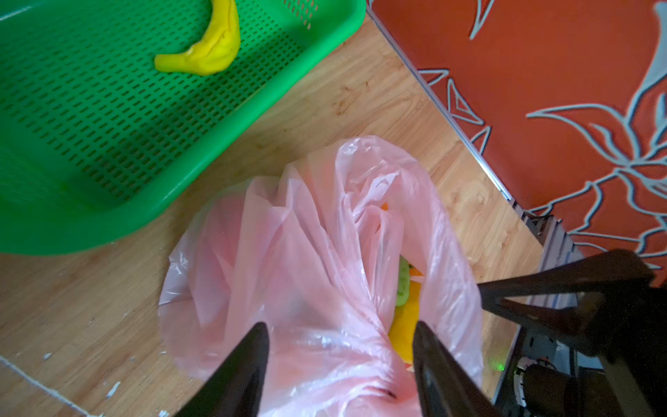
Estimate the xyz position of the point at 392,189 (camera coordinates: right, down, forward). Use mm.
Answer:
(37, -7, 161)

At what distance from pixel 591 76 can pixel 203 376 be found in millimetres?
572

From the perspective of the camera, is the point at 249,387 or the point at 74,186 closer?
the point at 249,387

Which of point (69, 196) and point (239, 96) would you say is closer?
point (69, 196)

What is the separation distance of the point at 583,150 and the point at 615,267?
39.9 cm

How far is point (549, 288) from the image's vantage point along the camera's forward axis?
0.131 metres

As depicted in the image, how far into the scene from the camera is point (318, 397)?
0.365 feet

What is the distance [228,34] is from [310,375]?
306 mm

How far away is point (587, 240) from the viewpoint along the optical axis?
47.7 cm

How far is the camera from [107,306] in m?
0.197

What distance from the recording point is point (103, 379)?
186 millimetres

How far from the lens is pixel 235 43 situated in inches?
10.47

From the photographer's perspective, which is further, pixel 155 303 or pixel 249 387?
pixel 155 303

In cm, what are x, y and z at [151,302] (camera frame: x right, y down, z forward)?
(-16.7, 8.5, 20.8)

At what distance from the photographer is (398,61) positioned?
0.410 metres

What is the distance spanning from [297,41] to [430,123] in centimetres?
24.4

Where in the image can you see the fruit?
[405,317]

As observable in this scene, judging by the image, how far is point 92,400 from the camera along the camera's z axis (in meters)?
0.181
